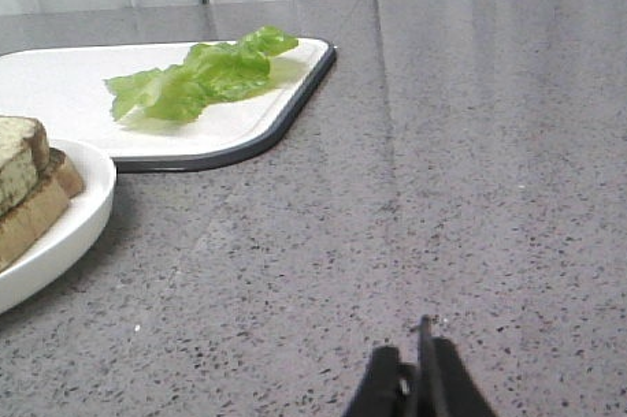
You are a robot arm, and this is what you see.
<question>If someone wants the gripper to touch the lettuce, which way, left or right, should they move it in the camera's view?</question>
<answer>Left</answer>
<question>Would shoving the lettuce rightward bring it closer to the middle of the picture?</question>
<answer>Yes</answer>
